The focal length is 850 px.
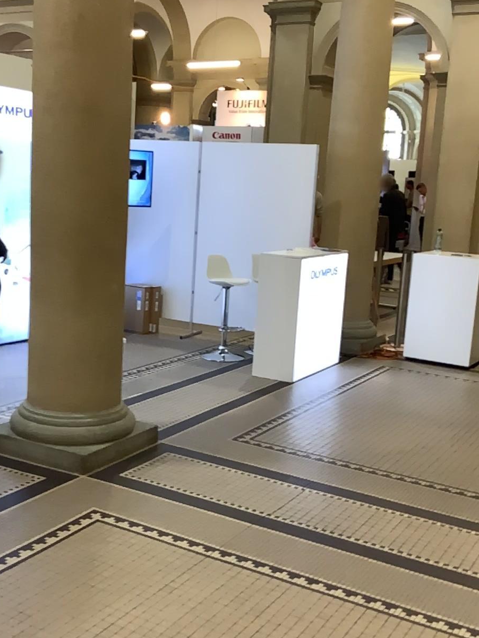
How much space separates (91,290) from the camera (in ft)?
14.9

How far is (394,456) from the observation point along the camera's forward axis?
502 centimetres

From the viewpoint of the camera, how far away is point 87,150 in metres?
4.40

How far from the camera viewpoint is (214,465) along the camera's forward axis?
15.4 ft

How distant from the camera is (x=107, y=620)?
3.01 m

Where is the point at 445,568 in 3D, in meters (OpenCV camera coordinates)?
(0.87, 1.05, 3.63)

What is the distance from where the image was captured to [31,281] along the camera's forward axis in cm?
449

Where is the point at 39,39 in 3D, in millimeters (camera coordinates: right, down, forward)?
(-1002, -1404, 4213)

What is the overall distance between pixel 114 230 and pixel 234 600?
213cm

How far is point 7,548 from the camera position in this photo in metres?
3.50

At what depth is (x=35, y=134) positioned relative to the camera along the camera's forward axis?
433 centimetres

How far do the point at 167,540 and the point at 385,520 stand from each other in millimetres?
1086

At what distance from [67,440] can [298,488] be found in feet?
4.10

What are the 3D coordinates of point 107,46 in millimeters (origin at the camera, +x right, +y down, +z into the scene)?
(-683, -1407, 4361)

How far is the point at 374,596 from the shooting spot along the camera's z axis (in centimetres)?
334
